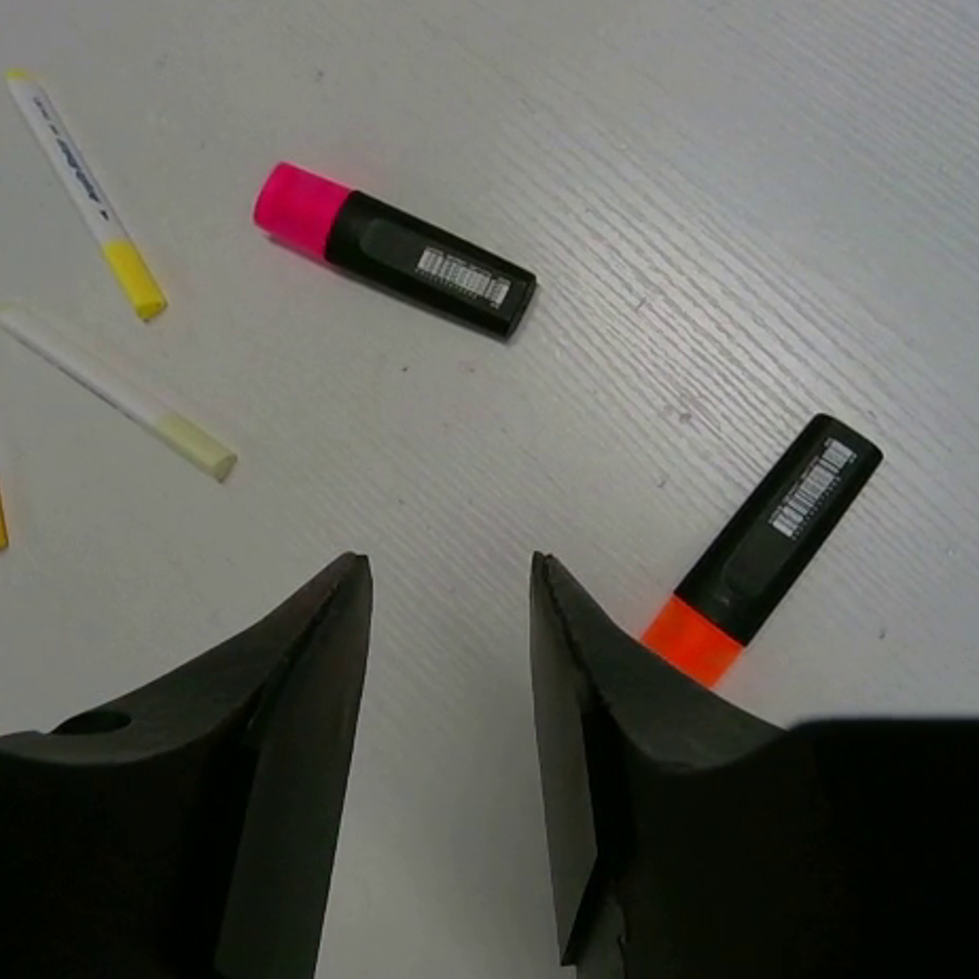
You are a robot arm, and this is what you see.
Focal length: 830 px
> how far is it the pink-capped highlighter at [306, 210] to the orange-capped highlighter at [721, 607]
195 millimetres
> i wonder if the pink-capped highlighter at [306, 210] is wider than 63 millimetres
No
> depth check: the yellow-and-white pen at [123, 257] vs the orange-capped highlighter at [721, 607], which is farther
The yellow-and-white pen
